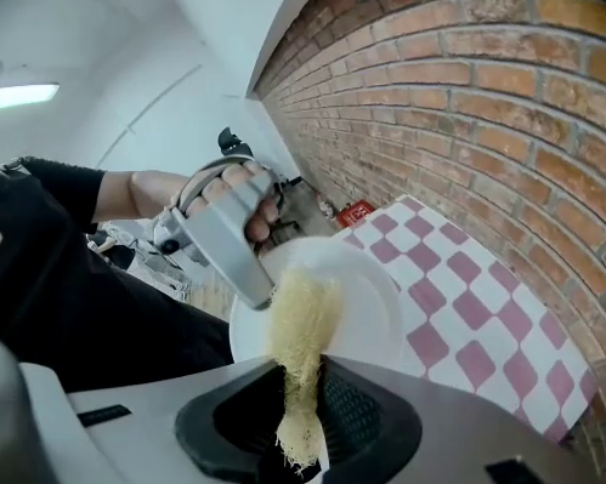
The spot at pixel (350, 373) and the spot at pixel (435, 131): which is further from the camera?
spot at pixel (435, 131)
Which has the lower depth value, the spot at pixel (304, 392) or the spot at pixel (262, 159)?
spot at pixel (304, 392)
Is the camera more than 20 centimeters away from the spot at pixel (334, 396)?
no
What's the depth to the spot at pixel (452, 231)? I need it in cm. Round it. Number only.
45
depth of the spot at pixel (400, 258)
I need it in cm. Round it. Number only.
47
